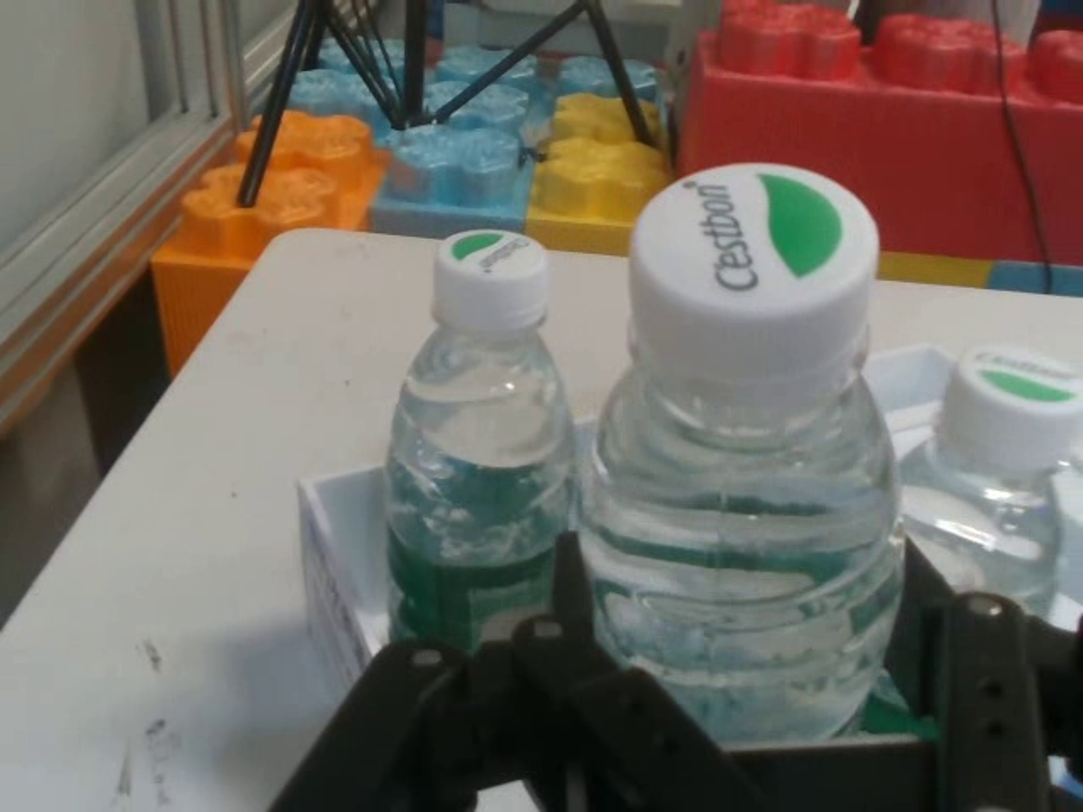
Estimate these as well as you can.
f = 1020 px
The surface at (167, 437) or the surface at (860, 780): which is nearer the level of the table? surface at (167, 437)
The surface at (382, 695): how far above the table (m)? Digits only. 0.215
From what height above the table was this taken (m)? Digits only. 0.314
